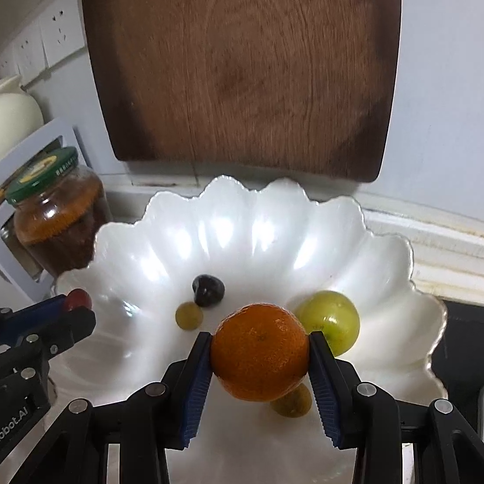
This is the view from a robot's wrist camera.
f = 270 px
**Question:** How wide is the orange, so I know how far to open the claw?
**Answer:** ~0.040 m.

**Question:** Compute the depth of the green apple-like fruit in camera coordinates.
**Answer:** ~0.170 m.

**Question:** Which one is farther, camera-wise: the orange or the white scalloped plate?
**Answer:** The white scalloped plate.

